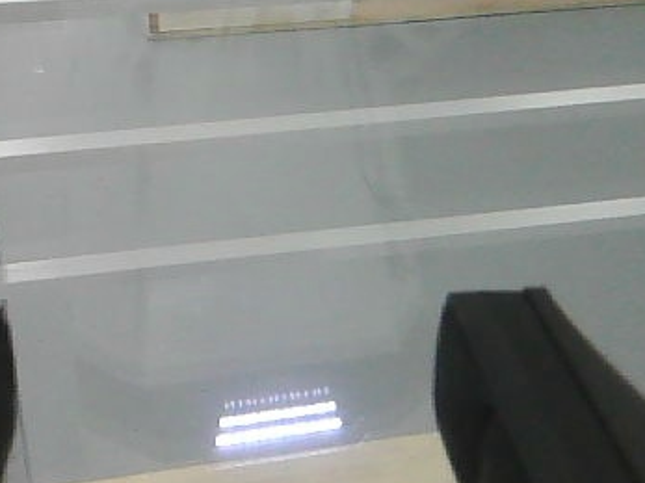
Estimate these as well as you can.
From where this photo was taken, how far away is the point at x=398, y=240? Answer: 44.9 centimeters
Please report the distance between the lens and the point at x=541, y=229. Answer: 46.2 centimeters
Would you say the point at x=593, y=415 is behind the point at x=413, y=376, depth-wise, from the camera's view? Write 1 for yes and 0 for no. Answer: 0
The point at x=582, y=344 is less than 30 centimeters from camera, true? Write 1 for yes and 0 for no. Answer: 1
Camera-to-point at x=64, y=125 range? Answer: 37.9 centimeters
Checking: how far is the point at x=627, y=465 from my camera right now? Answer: 9.0 centimeters
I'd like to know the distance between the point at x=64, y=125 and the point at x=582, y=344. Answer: 30.8 centimeters
